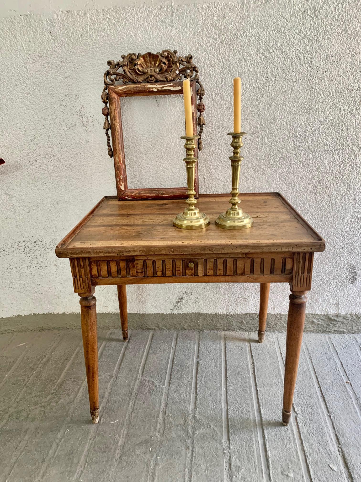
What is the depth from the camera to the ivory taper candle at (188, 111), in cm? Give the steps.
Edges: (186, 79), (189, 136)
Physical span across the line of sight ~ 19.4 cm
Apparent span = sqrt((189 - 186)**2 + (136 - 79)**2) = 57 px
Focal length ~ 340 px
Distance = focal length * physical span / apparent span = 340 * 19.4 / 57 = 115.7 cm
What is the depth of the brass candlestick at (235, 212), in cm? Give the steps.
Edges: (234, 133), (234, 229)
Physical span across the line of sight ~ 36.4 cm
Apparent span = 229 - 133 = 96 px
Distance = focal length * physical span / apparent span = 340 * 36.4 / 96 = 128.9 cm
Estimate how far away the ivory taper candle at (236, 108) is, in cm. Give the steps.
Edges: (237, 77), (236, 133)
Physical span across the line of sight ~ 19.4 cm
Apparent span = sqrt((237 - 236)**2 + (133 - 77)**2) = 56 px
Distance = focal length * physical span / apparent span = 340 * 19.4 / 56 = 117.8 cm
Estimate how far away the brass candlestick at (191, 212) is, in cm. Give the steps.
Edges: (191, 136), (191, 229)
Physical span across the line of sight ~ 35.5 cm
Apparent span = 229 - 136 = 93 px
Distance = focal length * physical span / apparent span = 340 * 35.5 / 93 = 129.8 cm
